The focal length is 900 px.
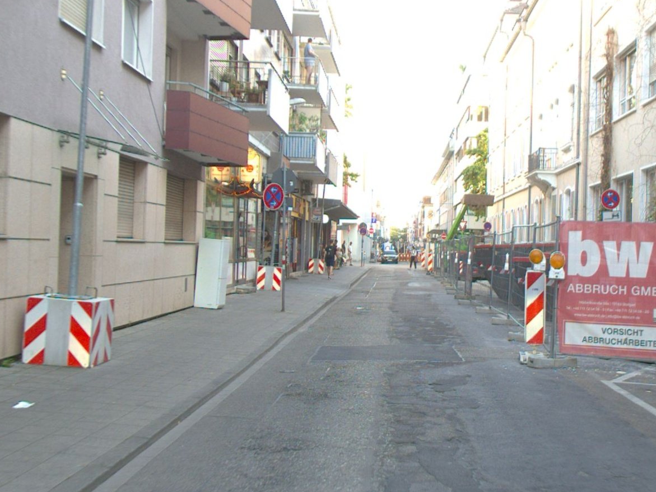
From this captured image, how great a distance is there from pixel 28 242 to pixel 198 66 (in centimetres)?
1043

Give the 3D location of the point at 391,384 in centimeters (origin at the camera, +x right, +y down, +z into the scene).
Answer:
(76, 156, 1069)

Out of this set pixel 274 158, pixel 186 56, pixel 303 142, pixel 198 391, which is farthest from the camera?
pixel 303 142

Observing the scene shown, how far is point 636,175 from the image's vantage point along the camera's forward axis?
26.6 m

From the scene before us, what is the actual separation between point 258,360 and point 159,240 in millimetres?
5107

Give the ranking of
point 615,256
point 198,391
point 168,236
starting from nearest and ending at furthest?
point 198,391 → point 615,256 → point 168,236

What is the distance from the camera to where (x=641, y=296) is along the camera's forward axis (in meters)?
11.9

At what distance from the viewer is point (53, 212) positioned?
1208cm

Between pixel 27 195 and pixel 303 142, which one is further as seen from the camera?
pixel 303 142

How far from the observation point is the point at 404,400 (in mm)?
9457

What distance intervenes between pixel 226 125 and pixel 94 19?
7644 mm

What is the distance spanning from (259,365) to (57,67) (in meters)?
4.59

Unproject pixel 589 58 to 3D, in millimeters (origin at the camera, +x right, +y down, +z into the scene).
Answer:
(9967, -6846, 33851)

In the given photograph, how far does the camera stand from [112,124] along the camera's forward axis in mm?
14377

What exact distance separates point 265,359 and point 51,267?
3.30 metres

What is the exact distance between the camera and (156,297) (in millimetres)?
17236

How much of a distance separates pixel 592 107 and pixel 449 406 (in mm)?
26399

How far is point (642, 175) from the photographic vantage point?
1021 inches

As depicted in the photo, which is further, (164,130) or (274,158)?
(274,158)

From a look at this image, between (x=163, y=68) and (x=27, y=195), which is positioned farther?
(x=163, y=68)

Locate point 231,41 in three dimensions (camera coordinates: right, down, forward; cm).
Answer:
(-217, -444, 2092)

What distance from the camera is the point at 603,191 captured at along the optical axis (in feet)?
97.3

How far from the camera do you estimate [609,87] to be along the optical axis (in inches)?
1176
